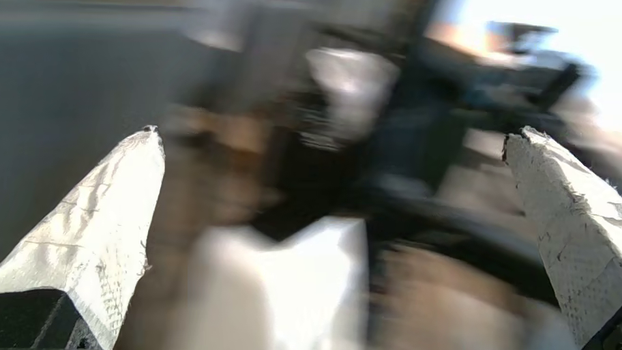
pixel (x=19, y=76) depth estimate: 32.2 cm
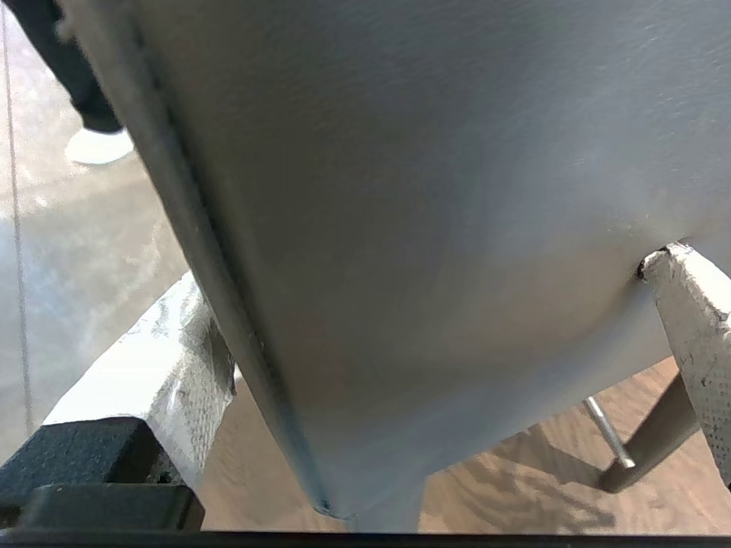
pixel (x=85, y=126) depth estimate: 117.8 cm
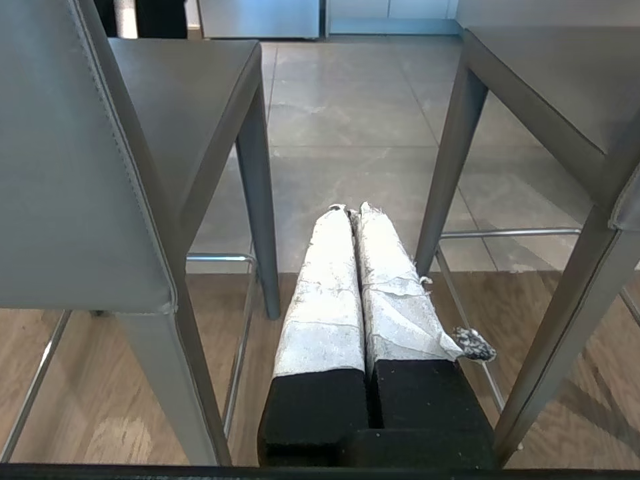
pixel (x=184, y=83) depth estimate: 42.3 cm
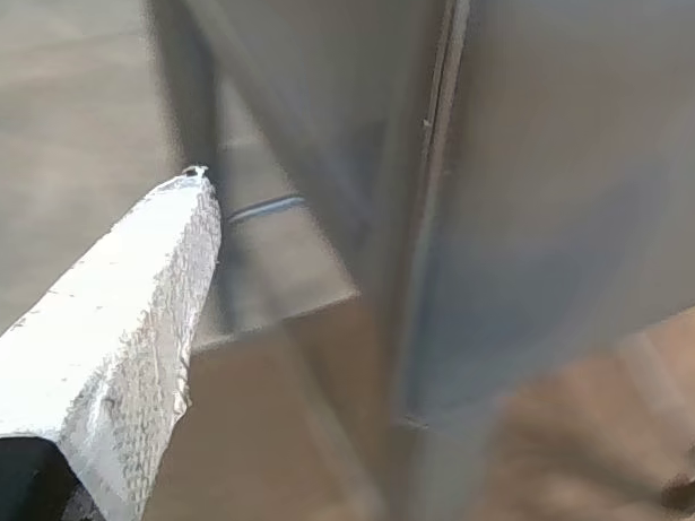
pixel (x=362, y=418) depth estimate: 84.3 cm
